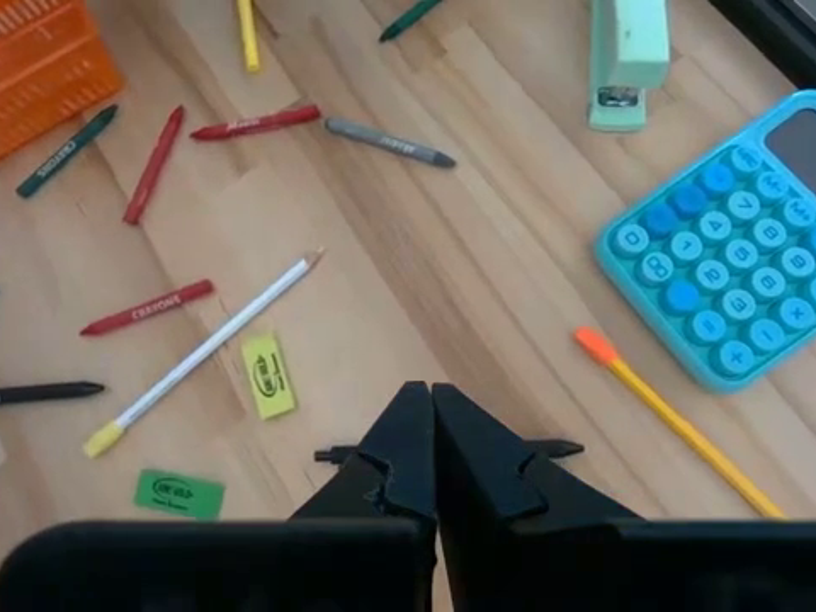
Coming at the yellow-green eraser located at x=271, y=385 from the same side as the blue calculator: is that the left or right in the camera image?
right

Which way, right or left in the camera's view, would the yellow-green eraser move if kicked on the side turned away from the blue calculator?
right

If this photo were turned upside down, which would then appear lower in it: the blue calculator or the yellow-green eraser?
the blue calculator

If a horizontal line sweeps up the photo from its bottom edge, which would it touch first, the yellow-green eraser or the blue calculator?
the yellow-green eraser

